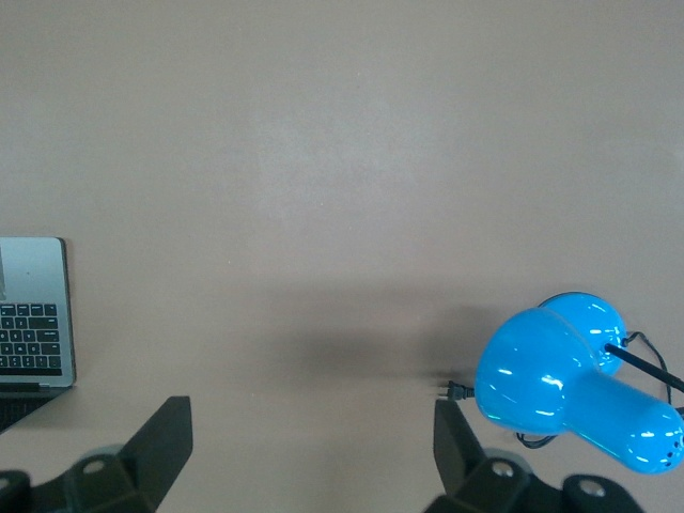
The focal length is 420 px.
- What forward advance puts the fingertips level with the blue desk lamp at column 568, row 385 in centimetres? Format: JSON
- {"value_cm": 15.0}
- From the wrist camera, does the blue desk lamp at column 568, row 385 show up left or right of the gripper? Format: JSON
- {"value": "right"}
